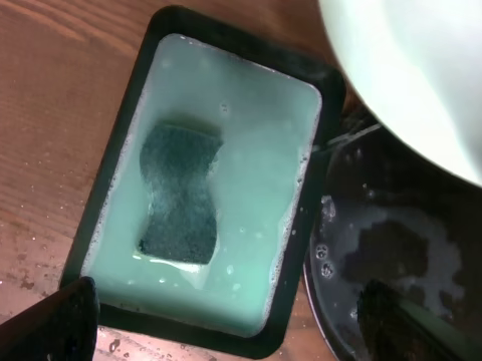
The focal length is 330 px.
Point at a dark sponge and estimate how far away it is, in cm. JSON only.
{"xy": [179, 191], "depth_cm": 28.2}
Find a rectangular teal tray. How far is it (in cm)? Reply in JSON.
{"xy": [208, 181], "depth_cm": 30.4}
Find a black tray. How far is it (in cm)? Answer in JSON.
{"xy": [408, 252], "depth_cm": 34.2}
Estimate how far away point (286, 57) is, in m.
0.304
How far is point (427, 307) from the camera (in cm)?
34.2
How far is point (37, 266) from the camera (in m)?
0.277
